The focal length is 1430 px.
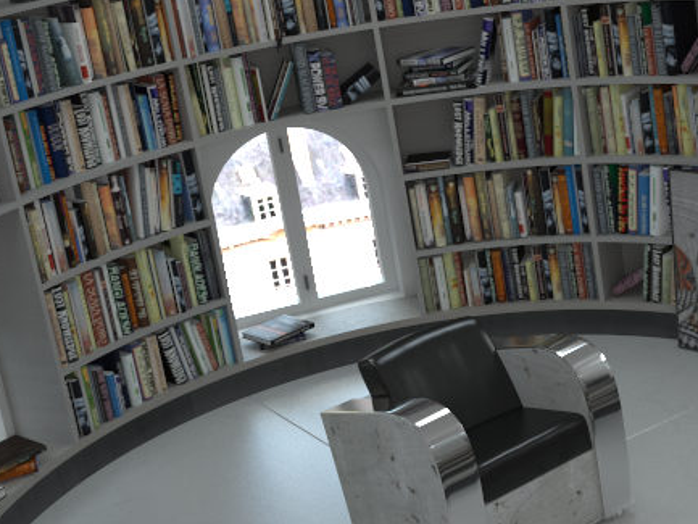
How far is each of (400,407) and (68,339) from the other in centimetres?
202

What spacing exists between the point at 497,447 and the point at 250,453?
5.60 ft

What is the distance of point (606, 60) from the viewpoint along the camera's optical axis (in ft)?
21.3

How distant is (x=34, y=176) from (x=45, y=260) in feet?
1.18

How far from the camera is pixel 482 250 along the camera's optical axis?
707 cm

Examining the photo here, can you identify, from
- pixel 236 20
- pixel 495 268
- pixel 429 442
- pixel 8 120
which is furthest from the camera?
pixel 495 268

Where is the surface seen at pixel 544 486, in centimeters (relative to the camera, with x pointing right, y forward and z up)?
(68, 498, -78)

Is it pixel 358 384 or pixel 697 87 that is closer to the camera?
pixel 697 87

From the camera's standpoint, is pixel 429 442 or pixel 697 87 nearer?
pixel 429 442

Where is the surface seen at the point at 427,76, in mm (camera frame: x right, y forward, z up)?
(380, 6834, 892)

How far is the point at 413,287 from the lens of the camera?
748 cm

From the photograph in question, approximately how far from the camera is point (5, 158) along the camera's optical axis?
19.8 ft

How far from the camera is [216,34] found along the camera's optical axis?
261 inches

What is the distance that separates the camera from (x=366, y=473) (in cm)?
514

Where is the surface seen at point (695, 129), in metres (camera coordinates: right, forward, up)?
(1.56, 6.32, 0.59)

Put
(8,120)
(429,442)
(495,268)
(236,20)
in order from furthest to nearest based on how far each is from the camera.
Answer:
1. (495,268)
2. (236,20)
3. (8,120)
4. (429,442)

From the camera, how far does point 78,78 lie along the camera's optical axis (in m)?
6.30

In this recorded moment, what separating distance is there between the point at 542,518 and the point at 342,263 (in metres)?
29.5

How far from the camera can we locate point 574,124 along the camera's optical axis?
6.70 m

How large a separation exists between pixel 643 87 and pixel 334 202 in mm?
27559

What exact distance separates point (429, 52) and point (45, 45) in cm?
185

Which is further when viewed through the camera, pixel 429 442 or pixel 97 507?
pixel 97 507

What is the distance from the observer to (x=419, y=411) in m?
4.84
